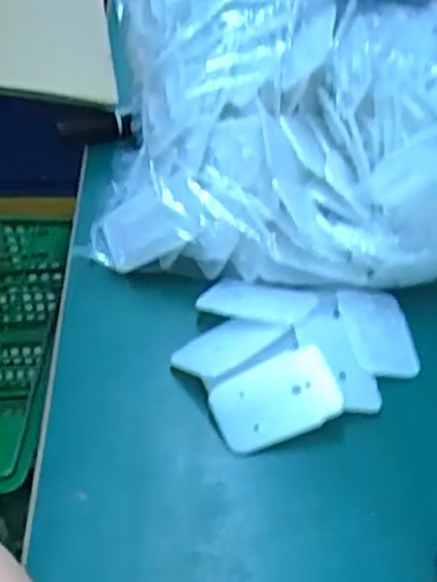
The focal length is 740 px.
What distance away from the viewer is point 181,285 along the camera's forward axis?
0.488 meters

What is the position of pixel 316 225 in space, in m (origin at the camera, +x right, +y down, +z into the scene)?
(0.060, -0.039, 0.454)

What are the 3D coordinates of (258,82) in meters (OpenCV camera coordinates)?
(0.027, -0.133, 0.493)

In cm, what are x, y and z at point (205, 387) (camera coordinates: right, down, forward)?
(-0.7, 5.4, 41.1)

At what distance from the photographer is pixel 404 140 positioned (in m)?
0.503

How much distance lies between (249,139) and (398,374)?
0.572 feet

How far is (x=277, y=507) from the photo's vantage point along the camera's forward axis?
0.372 meters

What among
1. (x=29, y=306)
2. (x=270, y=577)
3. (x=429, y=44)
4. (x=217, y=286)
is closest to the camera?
(x=270, y=577)

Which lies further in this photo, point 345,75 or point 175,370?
point 345,75

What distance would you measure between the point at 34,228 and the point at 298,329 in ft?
2.254

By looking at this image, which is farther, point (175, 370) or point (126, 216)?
point (126, 216)

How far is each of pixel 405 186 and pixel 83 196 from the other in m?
0.220

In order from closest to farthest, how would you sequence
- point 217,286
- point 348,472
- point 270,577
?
point 270,577 < point 348,472 < point 217,286

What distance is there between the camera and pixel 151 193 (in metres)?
0.483

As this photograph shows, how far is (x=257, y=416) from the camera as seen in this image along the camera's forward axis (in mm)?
401

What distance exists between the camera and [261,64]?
49.7cm

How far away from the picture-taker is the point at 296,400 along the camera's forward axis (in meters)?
0.403

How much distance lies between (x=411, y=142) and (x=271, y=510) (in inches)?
10.53

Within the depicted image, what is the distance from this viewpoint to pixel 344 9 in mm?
549

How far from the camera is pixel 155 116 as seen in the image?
0.507 metres

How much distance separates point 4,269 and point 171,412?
0.660 m

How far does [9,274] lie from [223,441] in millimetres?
683

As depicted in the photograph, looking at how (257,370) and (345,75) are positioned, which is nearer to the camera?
(257,370)
